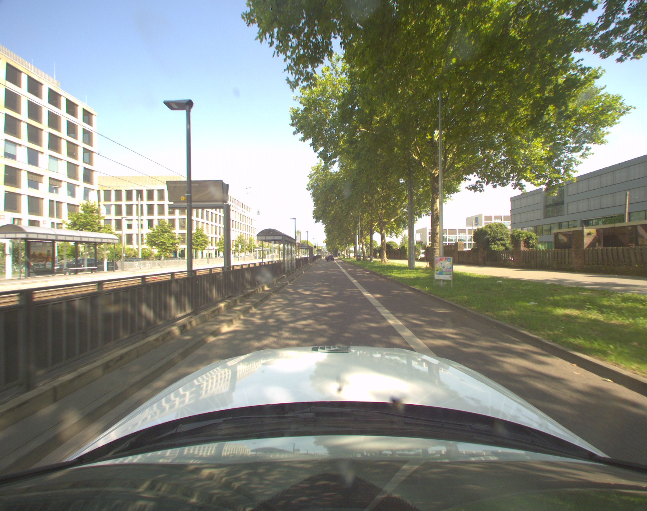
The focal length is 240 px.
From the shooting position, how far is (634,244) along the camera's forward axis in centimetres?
1305

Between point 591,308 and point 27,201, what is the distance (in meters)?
62.2

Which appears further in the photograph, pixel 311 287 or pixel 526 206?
pixel 526 206

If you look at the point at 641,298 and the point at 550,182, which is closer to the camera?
the point at 641,298

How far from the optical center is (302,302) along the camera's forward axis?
26.1ft

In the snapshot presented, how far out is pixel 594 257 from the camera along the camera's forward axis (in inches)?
547

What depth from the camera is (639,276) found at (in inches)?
455

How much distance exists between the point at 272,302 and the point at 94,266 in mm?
18961

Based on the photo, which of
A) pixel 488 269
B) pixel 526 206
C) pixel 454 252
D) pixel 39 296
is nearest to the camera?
pixel 39 296

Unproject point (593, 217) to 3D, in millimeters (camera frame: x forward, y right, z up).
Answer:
(45279, 49648, 6649)

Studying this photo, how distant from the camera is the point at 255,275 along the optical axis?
9.44m

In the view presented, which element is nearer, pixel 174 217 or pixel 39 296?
pixel 39 296

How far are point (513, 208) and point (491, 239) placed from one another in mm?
55557

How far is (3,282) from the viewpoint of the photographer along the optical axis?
11654mm

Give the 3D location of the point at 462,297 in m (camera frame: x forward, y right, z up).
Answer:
(7.18, 3.98, -1.26)

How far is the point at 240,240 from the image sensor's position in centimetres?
7967

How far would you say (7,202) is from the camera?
3540 centimetres

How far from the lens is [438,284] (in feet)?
32.3

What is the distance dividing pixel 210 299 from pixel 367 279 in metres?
9.75

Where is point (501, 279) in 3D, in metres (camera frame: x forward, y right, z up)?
(11.98, 8.58, -1.24)

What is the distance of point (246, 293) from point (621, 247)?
1861 centimetres

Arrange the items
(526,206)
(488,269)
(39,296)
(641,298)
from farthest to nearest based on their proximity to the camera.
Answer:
(526,206) → (488,269) → (39,296) → (641,298)

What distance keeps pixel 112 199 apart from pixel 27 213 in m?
27.0
